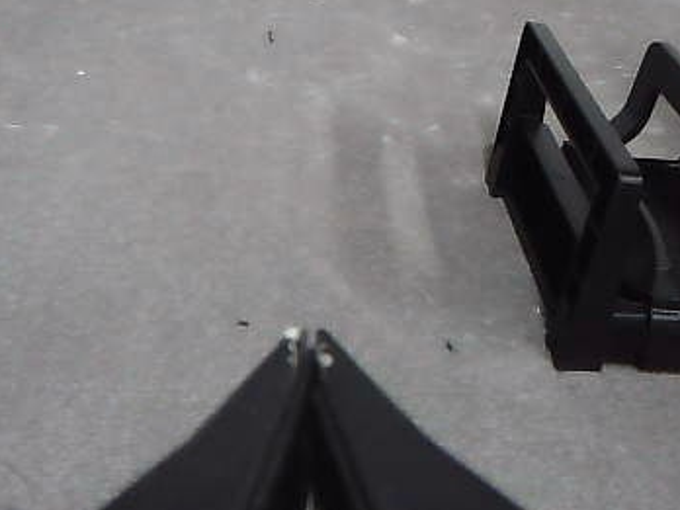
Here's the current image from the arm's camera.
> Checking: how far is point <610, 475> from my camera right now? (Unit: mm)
I'd estimate 279 mm.
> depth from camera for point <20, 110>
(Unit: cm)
About 40.5 cm.
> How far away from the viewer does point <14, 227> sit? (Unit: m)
I'd estimate 0.336 m.
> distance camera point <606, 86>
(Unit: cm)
Looks like 50.1 cm.
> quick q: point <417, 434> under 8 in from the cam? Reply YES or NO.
YES.
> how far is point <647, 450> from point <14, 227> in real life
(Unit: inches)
About 9.3 in, straight-line.
